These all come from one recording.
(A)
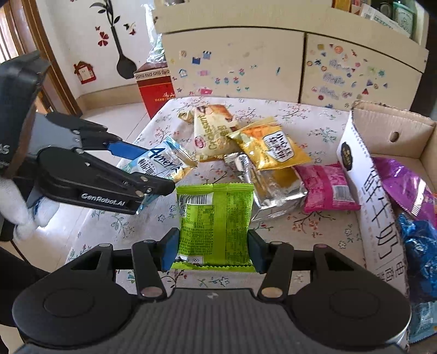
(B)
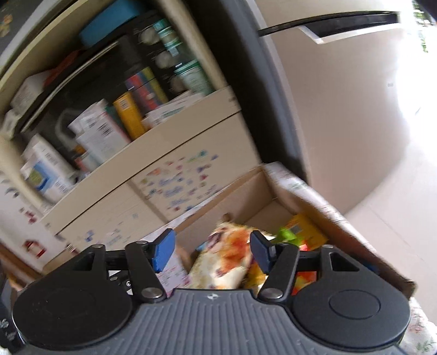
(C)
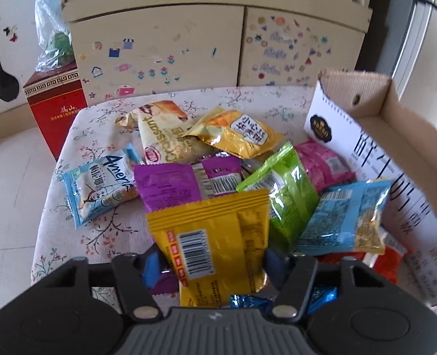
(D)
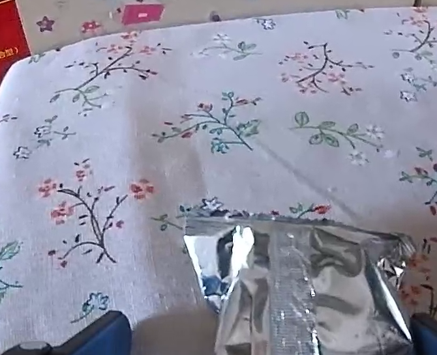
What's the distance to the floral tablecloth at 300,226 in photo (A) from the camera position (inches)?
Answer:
7.8
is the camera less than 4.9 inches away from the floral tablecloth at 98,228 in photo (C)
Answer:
No
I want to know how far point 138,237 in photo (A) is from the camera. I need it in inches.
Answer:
8.4
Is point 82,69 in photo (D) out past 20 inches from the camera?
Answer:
No
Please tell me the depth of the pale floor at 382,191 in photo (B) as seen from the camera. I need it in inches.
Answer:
20.4
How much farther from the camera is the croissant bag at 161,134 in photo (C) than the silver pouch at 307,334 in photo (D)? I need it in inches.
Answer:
4.0
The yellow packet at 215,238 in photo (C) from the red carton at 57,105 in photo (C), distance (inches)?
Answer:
23.2
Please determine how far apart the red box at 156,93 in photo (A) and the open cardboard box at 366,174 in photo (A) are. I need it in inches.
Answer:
25.5
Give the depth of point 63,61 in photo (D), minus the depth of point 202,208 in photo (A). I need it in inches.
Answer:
4.9
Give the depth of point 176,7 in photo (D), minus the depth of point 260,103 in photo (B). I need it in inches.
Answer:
-6.2
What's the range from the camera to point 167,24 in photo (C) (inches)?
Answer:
11.4
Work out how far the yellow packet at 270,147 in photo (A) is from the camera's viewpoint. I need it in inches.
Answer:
8.4
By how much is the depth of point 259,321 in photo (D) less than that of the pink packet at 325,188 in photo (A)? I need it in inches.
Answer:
2.8
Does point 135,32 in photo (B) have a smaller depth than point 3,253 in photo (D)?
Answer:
No
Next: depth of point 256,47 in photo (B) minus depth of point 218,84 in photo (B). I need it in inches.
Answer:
-2.4
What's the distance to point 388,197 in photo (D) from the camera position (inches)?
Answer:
7.7
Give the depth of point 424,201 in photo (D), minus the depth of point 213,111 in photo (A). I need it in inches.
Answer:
-3.0
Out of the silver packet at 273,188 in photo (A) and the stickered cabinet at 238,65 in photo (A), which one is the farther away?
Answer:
stickered cabinet
